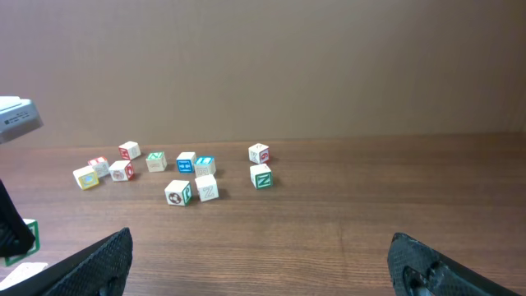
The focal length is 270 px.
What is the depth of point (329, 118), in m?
0.61
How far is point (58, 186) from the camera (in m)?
0.51
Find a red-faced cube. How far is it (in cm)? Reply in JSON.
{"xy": [258, 151], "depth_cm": 52.2}
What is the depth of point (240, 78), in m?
0.58
